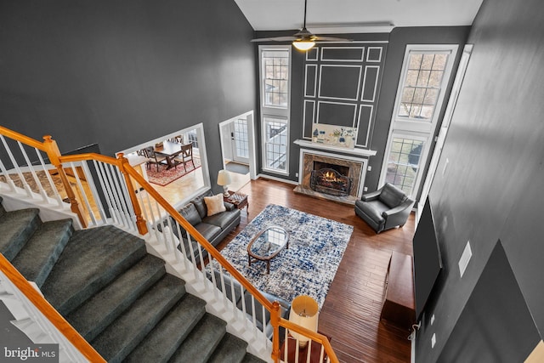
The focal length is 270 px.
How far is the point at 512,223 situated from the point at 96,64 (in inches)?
199

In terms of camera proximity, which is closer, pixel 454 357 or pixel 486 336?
pixel 486 336

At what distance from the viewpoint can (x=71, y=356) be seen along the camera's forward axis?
60.9 inches

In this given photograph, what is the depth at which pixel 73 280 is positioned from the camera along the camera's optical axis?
2309 millimetres

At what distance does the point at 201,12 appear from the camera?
5.51m

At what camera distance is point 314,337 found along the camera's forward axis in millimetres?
2121

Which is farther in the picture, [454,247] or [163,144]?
[163,144]

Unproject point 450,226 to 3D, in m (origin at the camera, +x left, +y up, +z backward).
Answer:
(-2.16, -0.55, -3.24)

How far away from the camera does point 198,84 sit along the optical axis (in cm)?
578

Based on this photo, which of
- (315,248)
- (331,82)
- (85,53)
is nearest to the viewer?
(85,53)

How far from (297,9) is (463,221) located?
5.42 meters

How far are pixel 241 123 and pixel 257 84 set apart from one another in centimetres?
160

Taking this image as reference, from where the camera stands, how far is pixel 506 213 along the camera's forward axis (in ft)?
6.08

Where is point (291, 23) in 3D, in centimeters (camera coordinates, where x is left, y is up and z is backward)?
(-46, 383, -645)

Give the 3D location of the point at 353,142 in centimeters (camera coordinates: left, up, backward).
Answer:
(-212, 102, -696)

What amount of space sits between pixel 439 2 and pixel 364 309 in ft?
18.3

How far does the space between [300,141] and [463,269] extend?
549 cm

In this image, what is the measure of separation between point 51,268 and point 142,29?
154 inches

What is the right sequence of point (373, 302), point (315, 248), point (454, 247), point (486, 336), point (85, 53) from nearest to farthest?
point (486, 336)
point (454, 247)
point (85, 53)
point (373, 302)
point (315, 248)

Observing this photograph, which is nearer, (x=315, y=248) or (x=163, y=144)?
(x=315, y=248)

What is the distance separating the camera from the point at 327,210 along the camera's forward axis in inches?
277

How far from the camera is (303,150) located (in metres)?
7.66

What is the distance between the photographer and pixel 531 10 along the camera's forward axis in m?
2.12
